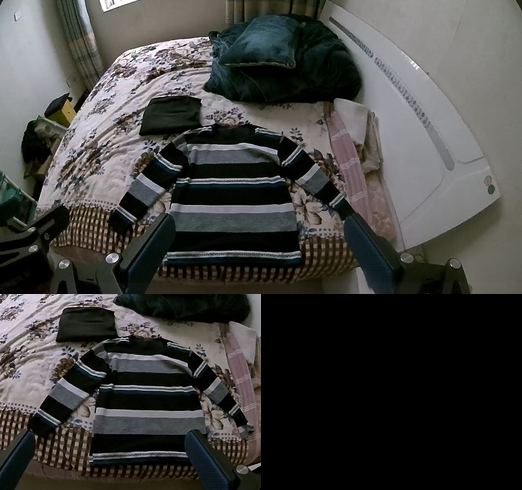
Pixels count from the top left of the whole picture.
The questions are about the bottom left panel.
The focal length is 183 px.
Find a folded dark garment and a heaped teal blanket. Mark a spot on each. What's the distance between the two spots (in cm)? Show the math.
Folded dark garment: pixel (87, 325), depth: about 91.1 cm
Heaped teal blanket: pixel (211, 299), depth: about 86.6 cm
Gap across the image: about 71.8 cm
Depth gap = 91.1 - 86.6 = 4.5 cm
Straight-line distance = sqrt(gap across the image^2 + depth gap^2) = sqrt(71.8^2 + 4.5^2) = 71.9 cm
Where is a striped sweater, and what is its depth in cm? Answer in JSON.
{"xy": [146, 401], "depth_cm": 71.0}
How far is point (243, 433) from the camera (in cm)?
59.4
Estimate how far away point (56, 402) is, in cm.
71.4
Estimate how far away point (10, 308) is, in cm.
112.7
